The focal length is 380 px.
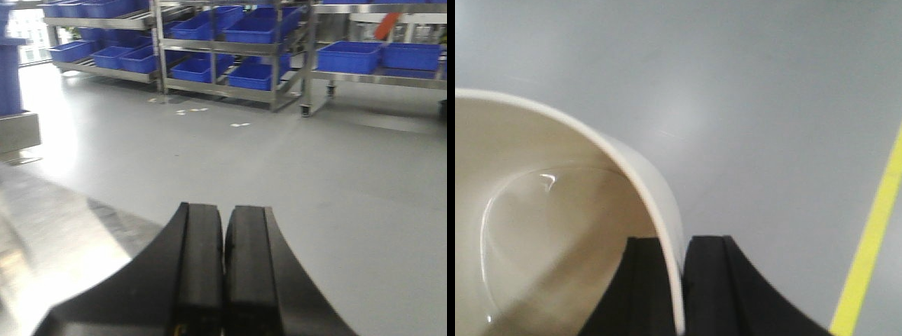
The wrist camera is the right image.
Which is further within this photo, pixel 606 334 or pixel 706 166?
pixel 706 166

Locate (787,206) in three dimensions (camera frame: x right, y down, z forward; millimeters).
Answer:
(362, 126, 1258)

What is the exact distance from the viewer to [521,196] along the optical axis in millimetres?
173

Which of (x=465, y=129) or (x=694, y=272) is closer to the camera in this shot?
(x=694, y=272)

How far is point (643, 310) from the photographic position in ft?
0.272

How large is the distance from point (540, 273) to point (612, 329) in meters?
0.111

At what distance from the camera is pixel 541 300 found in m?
0.171

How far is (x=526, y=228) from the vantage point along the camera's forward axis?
0.173 metres

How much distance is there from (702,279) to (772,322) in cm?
2.3

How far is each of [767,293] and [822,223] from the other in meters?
1.273

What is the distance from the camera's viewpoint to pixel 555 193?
174 mm

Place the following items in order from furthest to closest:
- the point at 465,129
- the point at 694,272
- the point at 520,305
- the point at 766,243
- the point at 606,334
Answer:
the point at 766,243 > the point at 520,305 > the point at 465,129 > the point at 694,272 > the point at 606,334

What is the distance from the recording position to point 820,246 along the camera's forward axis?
1.237m

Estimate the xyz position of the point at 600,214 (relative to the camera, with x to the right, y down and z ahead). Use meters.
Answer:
(-0.036, 0.021, 0.174)

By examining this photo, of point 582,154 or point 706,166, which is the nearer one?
point 582,154

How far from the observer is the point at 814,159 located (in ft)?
4.354

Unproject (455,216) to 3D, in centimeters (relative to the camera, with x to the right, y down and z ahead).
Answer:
(-9.5, 2.1, 16.2)

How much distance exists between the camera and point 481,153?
0.152 meters

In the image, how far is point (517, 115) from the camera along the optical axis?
13.1 centimetres

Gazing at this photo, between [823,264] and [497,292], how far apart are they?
3.978ft

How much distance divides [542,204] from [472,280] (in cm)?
4.3

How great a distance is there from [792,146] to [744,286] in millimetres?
1316

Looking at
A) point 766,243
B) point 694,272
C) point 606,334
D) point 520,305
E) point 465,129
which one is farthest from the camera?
point 766,243
